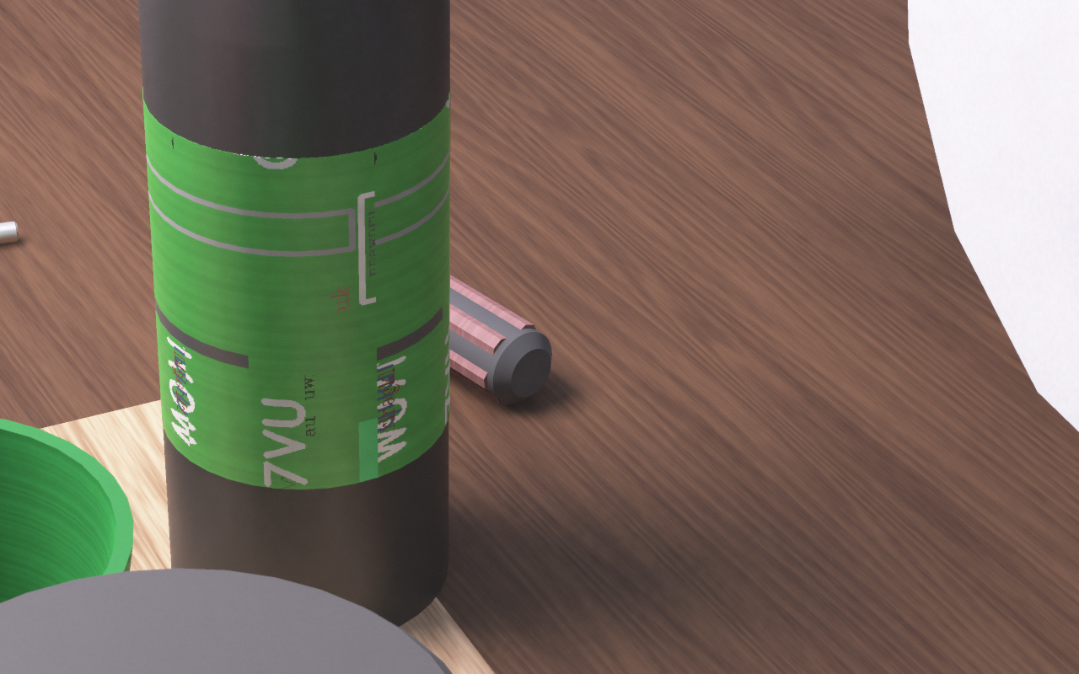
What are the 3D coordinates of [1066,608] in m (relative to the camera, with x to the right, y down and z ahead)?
(0.113, 0.058, 0.614)

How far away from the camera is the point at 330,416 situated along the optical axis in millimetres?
567

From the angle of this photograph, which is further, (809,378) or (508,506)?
(809,378)

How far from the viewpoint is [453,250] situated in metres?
0.741

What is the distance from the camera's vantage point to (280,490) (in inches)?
22.66

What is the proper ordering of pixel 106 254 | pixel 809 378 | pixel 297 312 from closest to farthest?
1. pixel 297 312
2. pixel 809 378
3. pixel 106 254

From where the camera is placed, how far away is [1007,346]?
70.5cm

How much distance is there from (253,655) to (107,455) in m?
0.307

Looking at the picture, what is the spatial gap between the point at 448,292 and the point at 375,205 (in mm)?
40

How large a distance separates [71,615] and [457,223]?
0.398 meters

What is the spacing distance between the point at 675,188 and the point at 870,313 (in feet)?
0.260

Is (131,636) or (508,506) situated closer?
(131,636)

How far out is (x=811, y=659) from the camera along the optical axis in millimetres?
597

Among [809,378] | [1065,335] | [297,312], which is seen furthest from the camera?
[809,378]

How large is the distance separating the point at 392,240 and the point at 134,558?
0.113 meters

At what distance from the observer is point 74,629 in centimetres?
36.0

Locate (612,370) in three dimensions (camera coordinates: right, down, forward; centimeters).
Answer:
(1.8, 0.8, 69.3)

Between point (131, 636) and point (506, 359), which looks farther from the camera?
point (506, 359)

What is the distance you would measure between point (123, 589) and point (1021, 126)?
127 mm

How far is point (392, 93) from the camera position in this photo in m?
0.538

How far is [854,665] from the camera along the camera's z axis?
595 mm

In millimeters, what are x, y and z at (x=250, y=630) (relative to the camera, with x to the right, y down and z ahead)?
(-36, 37, 360)

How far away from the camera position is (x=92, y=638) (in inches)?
14.11
